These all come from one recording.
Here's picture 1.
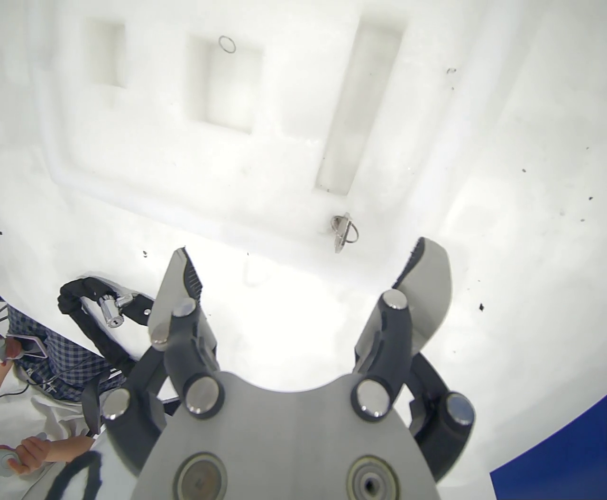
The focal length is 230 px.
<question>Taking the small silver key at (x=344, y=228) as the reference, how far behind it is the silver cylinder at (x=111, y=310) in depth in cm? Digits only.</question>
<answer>12.2</answer>
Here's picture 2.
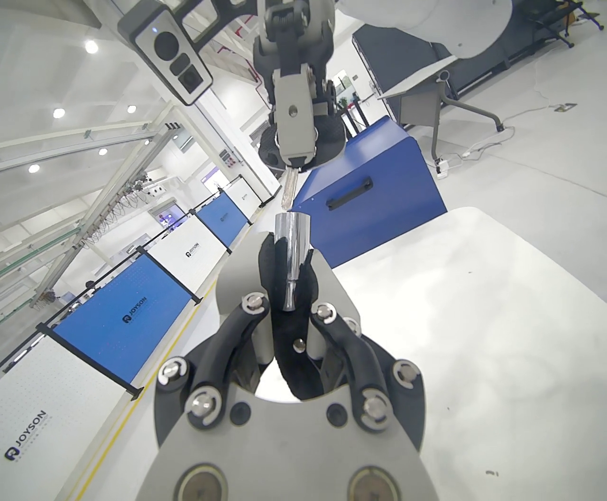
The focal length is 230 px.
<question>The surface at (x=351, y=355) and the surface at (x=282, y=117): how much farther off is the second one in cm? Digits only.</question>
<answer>6.0</answer>
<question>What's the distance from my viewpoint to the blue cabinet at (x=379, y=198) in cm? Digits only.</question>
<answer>63.7</answer>
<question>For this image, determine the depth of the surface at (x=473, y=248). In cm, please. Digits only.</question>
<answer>44.2</answer>
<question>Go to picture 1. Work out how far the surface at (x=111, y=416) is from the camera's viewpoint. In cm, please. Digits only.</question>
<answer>6.1</answer>
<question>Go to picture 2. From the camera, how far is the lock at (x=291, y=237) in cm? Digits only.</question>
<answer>12.2</answer>
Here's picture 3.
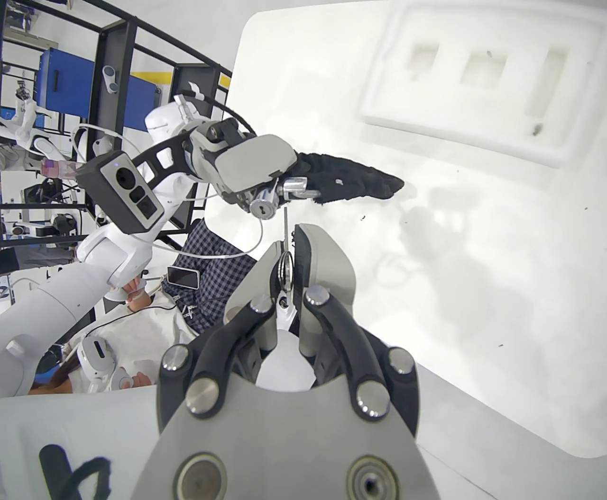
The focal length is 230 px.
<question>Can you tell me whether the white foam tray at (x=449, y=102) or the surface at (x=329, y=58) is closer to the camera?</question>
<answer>white foam tray at (x=449, y=102)</answer>
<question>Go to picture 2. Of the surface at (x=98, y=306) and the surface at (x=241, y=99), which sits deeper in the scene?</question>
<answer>surface at (x=241, y=99)</answer>
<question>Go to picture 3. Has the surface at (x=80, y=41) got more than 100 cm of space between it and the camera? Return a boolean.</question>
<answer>true</answer>
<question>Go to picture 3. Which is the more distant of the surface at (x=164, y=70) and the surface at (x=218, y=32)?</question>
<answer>surface at (x=164, y=70)</answer>
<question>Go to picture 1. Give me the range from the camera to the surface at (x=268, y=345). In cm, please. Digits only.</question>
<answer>27.2</answer>
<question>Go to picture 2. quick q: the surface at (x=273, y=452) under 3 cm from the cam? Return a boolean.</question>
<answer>false</answer>
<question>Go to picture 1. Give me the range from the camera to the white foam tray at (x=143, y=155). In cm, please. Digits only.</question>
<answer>16.7</answer>
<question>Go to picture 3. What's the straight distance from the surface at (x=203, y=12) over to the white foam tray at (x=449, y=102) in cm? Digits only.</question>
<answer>197.3</answer>
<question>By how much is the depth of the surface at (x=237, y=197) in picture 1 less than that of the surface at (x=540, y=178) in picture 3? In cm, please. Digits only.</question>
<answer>13.3</answer>
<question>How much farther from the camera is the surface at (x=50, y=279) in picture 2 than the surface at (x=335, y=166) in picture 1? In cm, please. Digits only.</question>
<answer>425.7</answer>
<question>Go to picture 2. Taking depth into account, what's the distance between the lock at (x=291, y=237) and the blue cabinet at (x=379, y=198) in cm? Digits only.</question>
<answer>59.3</answer>
